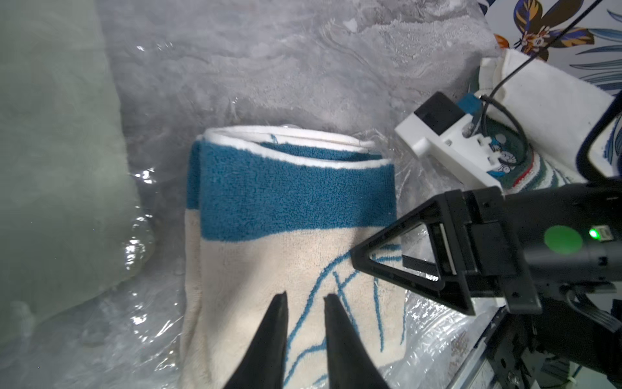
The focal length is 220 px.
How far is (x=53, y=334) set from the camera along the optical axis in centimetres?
14.3

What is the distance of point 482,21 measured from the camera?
0.384 meters

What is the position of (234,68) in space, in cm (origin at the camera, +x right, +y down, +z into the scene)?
(-7.1, -10.7, 21.1)

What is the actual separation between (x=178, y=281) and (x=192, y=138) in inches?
4.33

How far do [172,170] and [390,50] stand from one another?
294mm

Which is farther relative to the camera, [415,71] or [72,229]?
[415,71]

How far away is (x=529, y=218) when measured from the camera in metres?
0.133

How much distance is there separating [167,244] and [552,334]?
1.443 feet

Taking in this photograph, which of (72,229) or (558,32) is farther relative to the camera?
(558,32)

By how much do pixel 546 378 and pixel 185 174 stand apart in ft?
1.619

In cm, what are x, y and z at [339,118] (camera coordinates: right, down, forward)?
(3.6, -7.1, 24.5)

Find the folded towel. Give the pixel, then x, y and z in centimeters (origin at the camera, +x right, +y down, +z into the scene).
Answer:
(269, 242), at (-2.8, 3.8, 15.9)

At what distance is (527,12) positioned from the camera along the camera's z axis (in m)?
0.401

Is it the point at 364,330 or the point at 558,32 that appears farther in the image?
the point at 558,32

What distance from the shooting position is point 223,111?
0.202m

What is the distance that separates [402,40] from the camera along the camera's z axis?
11.90 inches

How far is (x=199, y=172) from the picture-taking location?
156 millimetres

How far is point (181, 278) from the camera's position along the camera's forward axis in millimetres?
171
